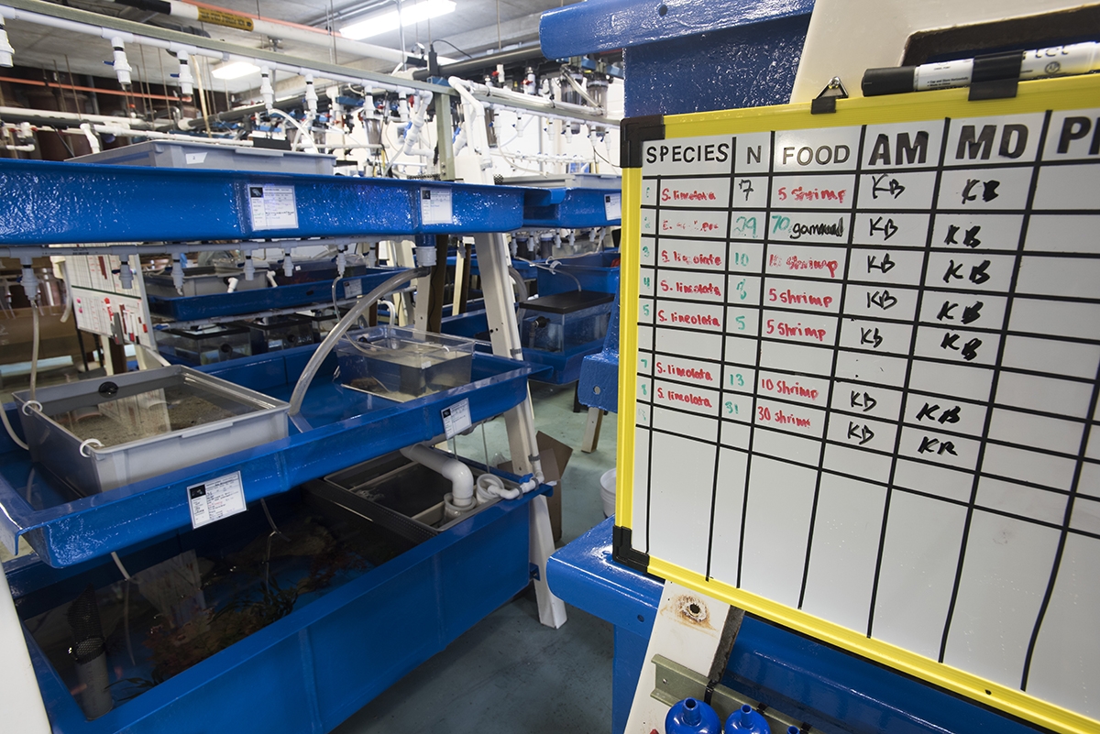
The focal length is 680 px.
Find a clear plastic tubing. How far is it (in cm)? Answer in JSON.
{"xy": [345, 329], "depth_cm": 146.9}
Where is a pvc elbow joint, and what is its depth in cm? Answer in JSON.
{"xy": [447, 472], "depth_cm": 173.2}
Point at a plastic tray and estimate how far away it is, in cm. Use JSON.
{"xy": [144, 422], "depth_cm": 130.3}
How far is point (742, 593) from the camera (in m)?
0.709
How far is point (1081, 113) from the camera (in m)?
0.548
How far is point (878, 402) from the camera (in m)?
0.626
